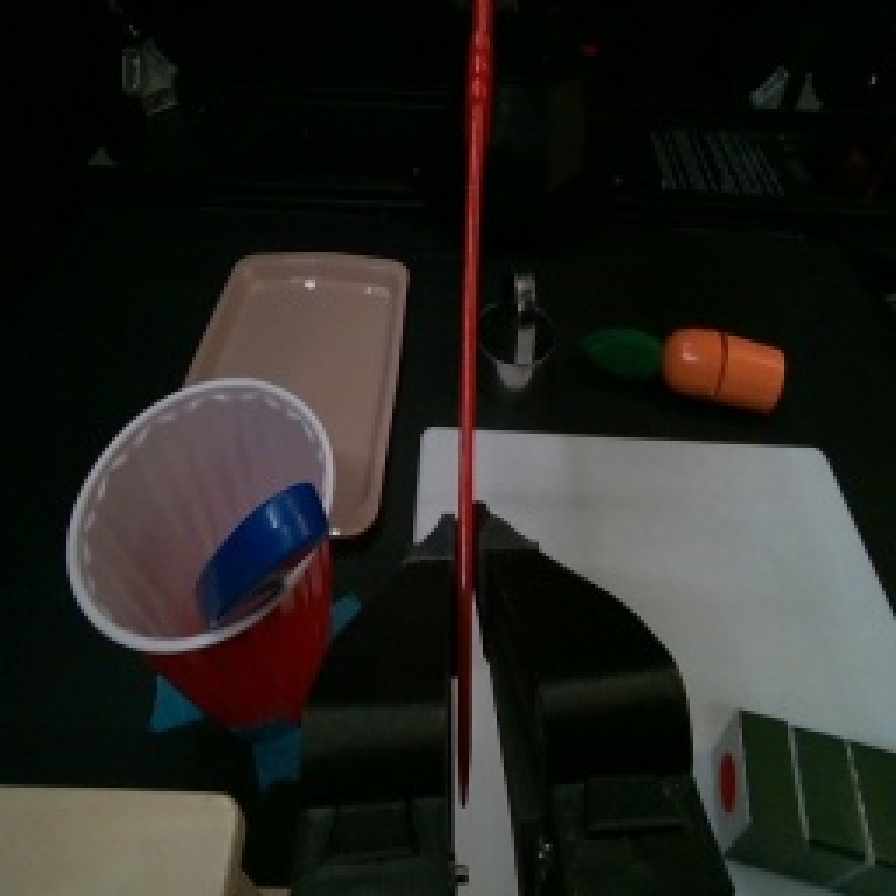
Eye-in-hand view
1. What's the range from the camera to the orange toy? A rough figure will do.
approximately 33 centimeters
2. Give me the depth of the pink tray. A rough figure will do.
approximately 38 centimeters
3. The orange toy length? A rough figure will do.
approximately 12 centimeters
